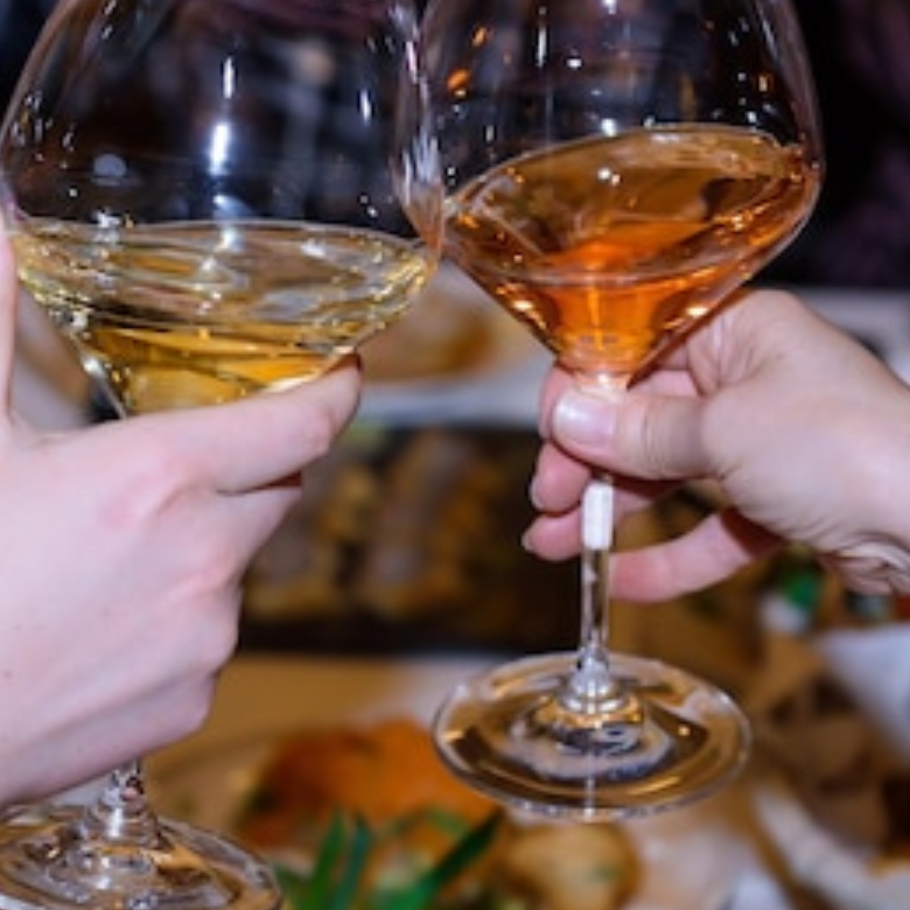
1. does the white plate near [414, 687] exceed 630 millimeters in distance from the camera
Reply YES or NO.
YES
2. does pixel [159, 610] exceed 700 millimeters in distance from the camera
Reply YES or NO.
YES
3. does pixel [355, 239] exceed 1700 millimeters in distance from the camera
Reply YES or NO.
NO
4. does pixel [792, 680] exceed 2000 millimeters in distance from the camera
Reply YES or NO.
NO
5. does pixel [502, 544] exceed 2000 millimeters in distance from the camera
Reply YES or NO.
NO
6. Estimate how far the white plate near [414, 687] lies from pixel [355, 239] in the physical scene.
distance from pixel [355, 239] to the white plate near [414, 687] is roughly 46.3 centimeters
